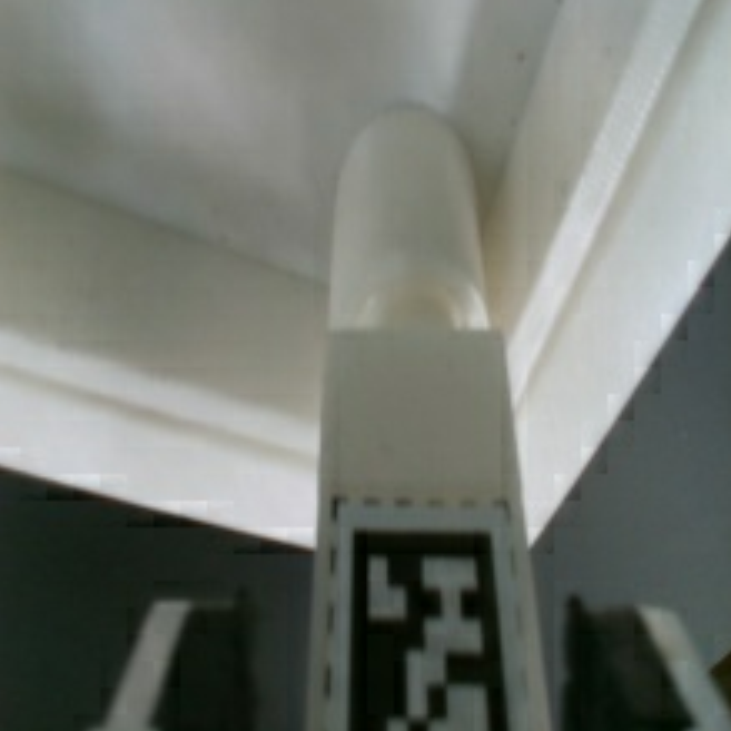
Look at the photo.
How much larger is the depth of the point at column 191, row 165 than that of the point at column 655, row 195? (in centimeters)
3.0 cm.
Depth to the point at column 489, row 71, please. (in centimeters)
11.1 cm.
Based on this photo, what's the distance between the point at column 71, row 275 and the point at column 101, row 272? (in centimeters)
0.6 cm.
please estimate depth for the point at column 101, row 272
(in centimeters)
11.8 cm.
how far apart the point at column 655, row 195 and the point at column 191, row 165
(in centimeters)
9.5 cm.
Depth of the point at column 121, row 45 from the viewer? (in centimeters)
10.8 cm.
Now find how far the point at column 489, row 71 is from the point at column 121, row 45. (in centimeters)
7.5 cm.
